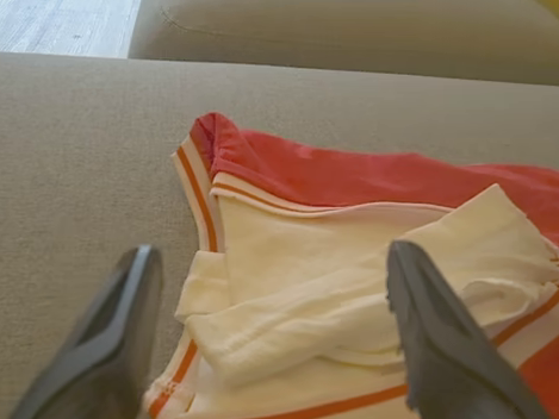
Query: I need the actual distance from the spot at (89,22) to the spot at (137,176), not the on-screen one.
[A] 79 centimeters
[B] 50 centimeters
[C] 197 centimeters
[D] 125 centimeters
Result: D
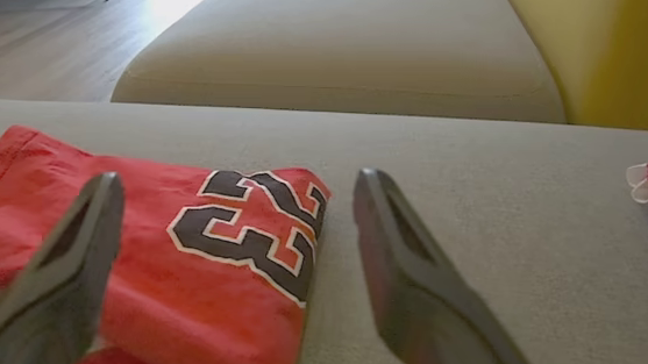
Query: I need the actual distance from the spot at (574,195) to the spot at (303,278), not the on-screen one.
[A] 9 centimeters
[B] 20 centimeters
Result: B
